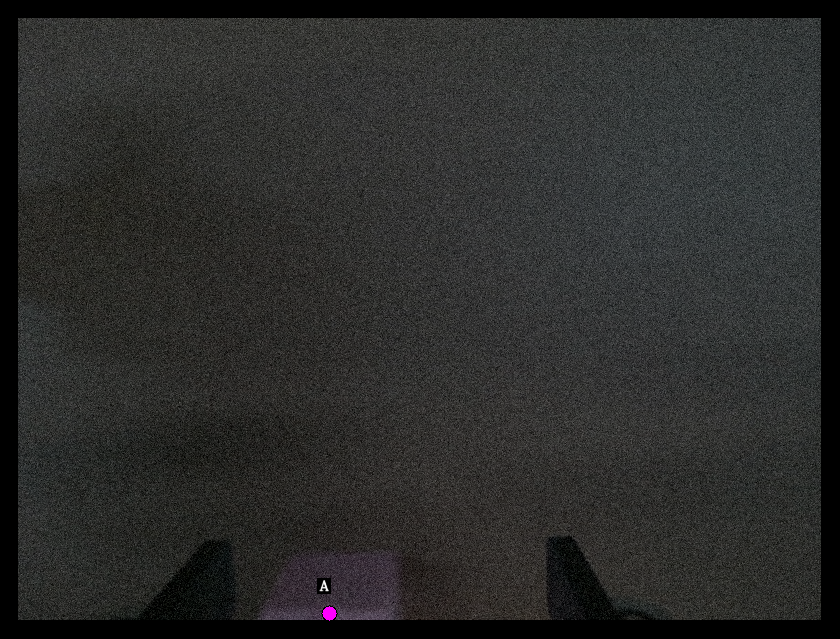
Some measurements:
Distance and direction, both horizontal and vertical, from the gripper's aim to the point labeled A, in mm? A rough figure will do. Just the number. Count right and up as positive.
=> (-34, -73)
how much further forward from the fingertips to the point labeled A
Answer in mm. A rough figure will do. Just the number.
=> 78
